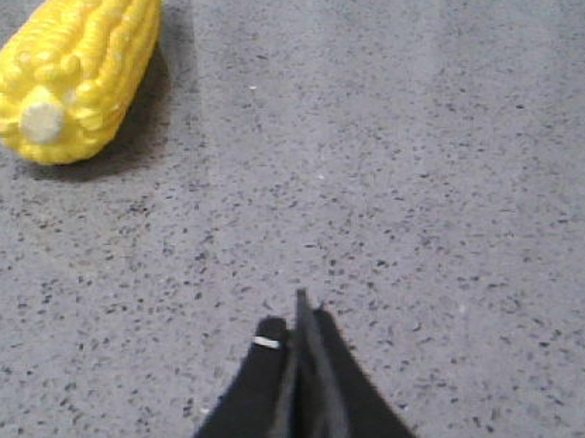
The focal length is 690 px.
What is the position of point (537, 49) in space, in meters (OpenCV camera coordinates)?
(0.124, -0.085, 0.349)

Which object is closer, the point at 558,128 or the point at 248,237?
the point at 248,237

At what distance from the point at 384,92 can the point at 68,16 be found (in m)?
0.139

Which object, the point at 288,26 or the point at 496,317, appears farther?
the point at 288,26

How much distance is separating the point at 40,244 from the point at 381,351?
114 millimetres

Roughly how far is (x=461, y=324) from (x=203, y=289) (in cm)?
7.5

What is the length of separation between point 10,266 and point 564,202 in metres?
0.185

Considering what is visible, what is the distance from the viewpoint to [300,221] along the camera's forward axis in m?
0.234

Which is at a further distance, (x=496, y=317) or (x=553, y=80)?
(x=553, y=80)

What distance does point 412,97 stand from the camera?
0.307 metres

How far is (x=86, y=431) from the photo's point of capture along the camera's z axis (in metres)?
0.169

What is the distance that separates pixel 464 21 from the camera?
1.246 ft

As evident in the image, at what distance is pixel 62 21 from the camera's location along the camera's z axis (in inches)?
9.77

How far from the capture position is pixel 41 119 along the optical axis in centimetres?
23.2

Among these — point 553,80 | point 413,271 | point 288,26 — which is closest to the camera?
point 413,271

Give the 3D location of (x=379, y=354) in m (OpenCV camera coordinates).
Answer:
(0.023, 0.036, 0.188)

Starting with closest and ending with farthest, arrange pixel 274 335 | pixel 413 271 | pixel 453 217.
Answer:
1. pixel 274 335
2. pixel 413 271
3. pixel 453 217

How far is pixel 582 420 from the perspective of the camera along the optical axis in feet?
0.562

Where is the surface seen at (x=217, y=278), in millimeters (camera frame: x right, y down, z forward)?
(-23, 18, 212)

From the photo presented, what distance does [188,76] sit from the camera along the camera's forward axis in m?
0.325

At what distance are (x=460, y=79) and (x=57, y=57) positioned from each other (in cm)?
18.3

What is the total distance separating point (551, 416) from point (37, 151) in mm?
182

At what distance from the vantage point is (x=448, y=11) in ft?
1.286
